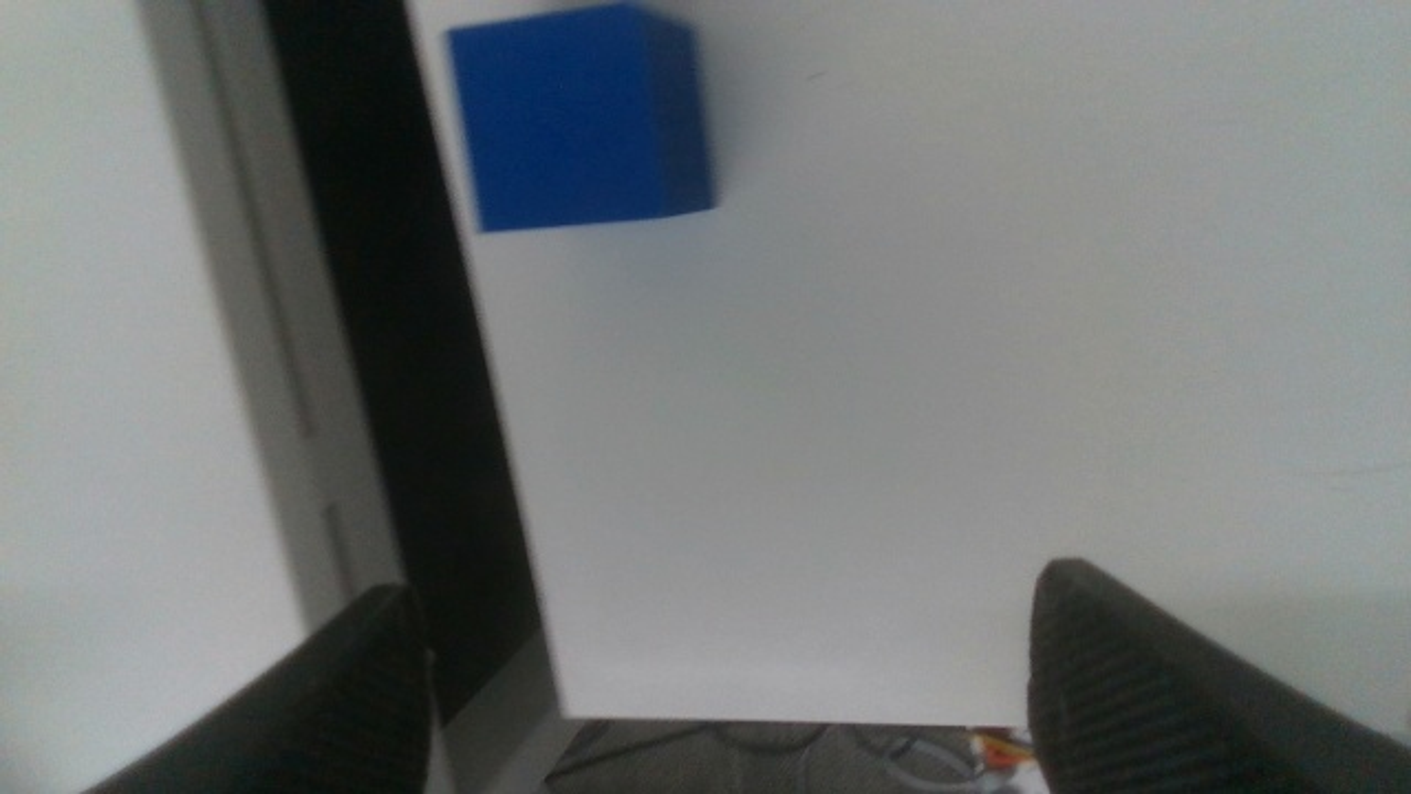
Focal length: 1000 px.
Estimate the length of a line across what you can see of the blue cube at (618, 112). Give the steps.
Real size ≈ 6.1 cm
Endpoints: (466, 135), (701, 101)
Size in the image = √((701 - 466)² + (135 - 101)²) = 237 px
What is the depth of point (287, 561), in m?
0.338
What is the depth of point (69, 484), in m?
0.357
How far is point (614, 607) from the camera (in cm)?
31.1
